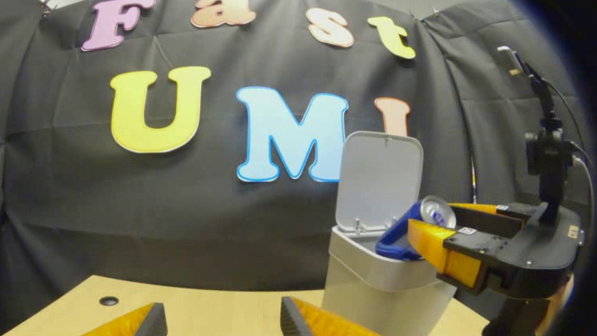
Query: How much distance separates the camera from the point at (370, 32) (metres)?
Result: 0.900
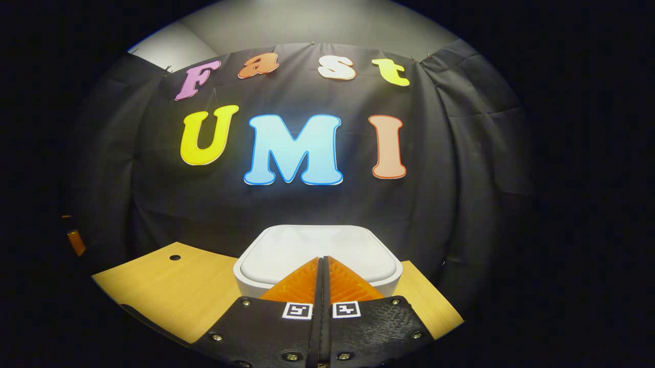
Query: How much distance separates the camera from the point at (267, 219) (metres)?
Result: 0.572
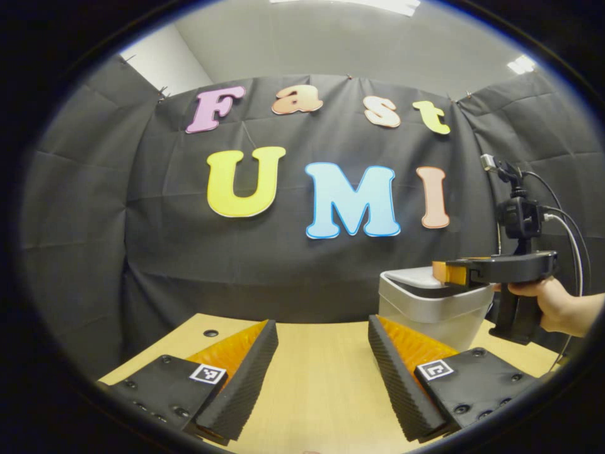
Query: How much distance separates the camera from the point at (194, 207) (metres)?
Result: 0.767
